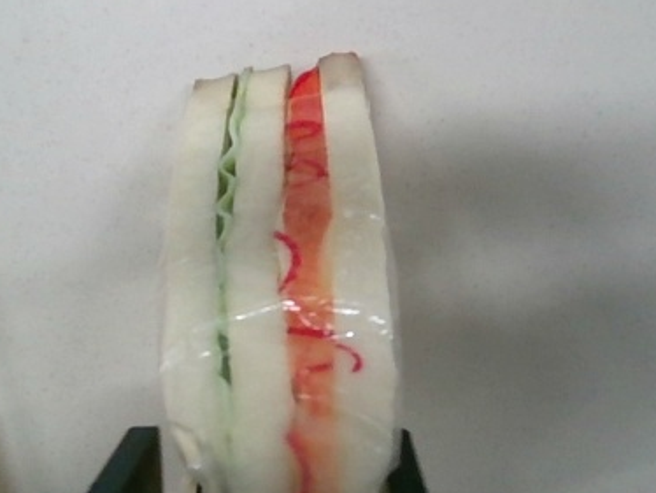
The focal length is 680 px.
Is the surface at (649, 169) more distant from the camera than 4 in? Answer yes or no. Yes.
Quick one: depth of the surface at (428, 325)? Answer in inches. 8.1 in.
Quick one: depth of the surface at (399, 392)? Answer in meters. 0.138 m.
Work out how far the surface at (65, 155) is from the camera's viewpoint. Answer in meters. 0.196 m.
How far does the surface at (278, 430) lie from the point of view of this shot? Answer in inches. 5.1 in.
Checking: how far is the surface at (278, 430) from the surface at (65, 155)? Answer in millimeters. 112 mm.
